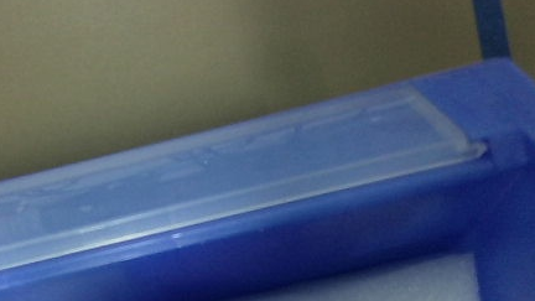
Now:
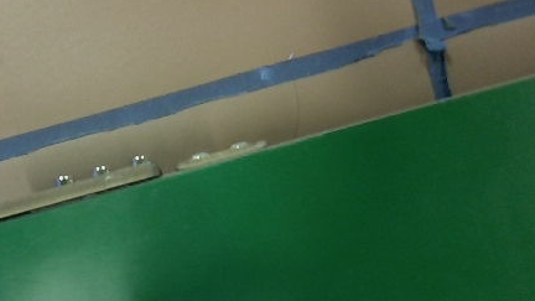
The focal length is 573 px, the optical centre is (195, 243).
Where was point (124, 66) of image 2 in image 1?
out of view
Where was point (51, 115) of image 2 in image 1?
out of view
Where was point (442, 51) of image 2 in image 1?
out of view
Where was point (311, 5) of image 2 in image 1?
out of view
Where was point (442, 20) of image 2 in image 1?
out of view
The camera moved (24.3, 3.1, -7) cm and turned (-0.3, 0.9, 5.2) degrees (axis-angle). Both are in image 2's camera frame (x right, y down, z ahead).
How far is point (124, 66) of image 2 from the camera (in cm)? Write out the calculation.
In image 1: out of view, so can't triangulate
Depth by eye ≈ 26.8 cm
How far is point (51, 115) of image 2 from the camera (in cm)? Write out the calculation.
In image 1: out of view, so can't triangulate
Depth by eye ≈ 27.0 cm
